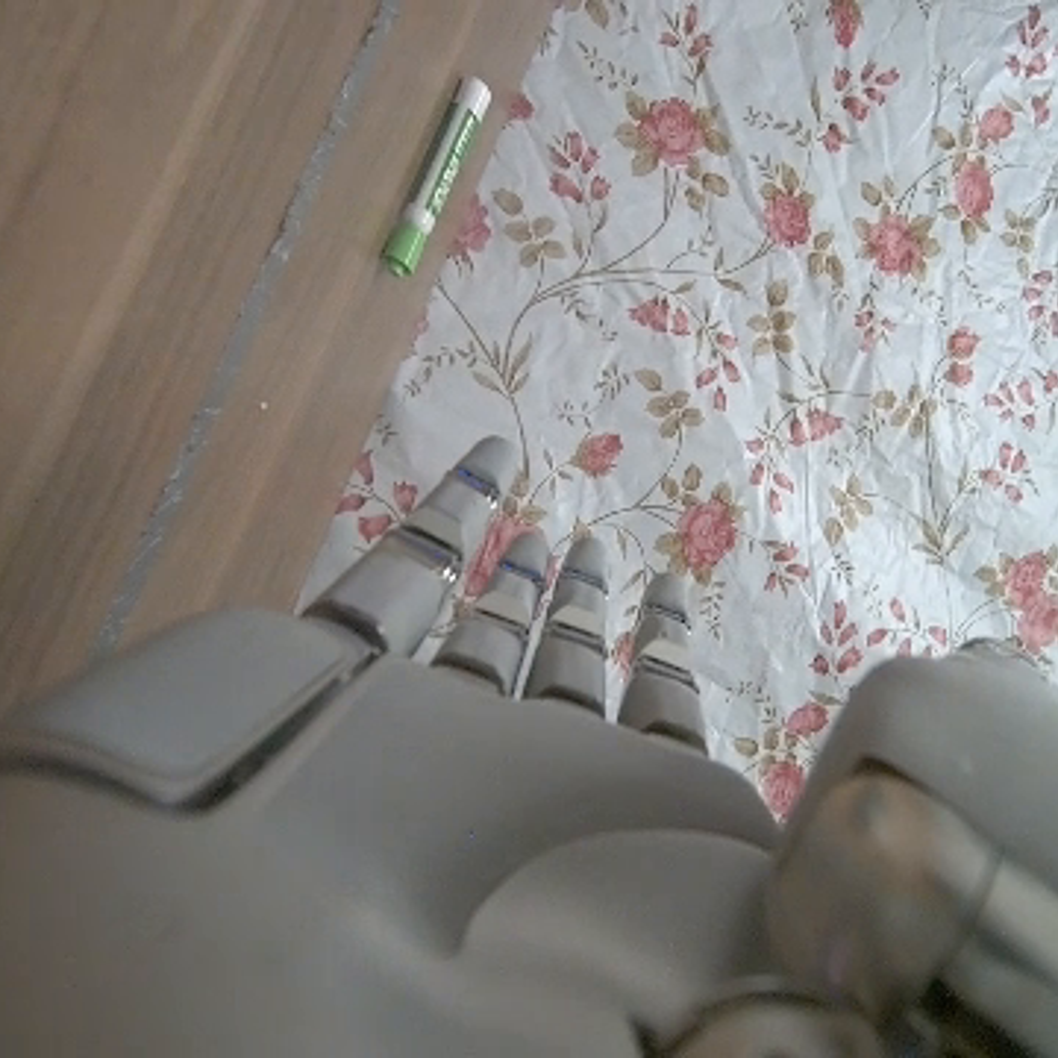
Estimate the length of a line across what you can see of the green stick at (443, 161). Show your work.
Actual size ~ 12.7 cm
Edge pixels: (394, 271), (480, 81)
Size in the image = sqrt((480 - 394)**2 + (271 - 81)**2) = 209 px
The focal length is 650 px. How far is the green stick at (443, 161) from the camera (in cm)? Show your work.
Distance from the camera = focal length * actual size / size in the image = 650 * 12.7 / 209 = 39.5 cm
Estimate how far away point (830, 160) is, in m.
0.618
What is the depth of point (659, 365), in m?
0.586
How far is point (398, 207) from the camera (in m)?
0.379
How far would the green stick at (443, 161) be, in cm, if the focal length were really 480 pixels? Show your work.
Distance from the camera = focal length * actual size / size in the image = 480 * 12.7 / 209 = 29.2 cm
